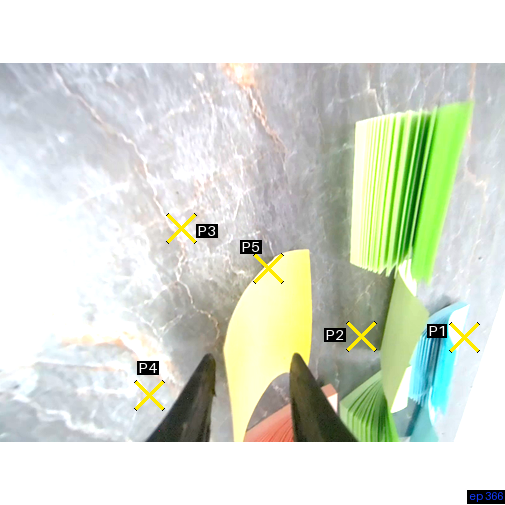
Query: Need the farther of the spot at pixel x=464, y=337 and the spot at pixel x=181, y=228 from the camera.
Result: The spot at pixel x=464, y=337, by depth.
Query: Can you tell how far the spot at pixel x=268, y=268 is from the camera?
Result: Maybe 111 mm.
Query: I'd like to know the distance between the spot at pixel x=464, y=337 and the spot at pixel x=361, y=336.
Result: I get 213 mm.
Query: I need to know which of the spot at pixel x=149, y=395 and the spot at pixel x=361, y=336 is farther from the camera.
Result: I think the spot at pixel x=361, y=336.
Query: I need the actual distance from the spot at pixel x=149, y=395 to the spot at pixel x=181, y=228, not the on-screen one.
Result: That's roughly 78 mm.
